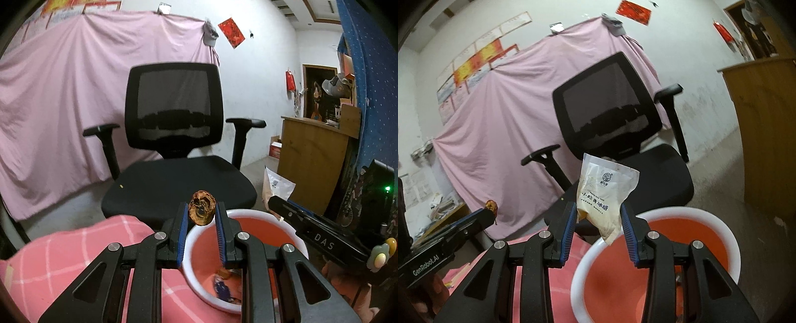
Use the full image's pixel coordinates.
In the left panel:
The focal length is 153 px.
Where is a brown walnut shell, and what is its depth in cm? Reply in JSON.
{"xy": [201, 208], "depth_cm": 11.6}
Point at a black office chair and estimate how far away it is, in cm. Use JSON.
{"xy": [174, 139], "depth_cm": 74.3}
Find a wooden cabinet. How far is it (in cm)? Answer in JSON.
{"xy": [313, 161], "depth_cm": 65.2}
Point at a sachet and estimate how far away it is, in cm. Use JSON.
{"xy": [277, 185], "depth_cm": 20.0}
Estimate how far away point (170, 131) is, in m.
0.719
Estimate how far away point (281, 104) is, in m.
2.153
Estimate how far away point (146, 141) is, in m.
0.713
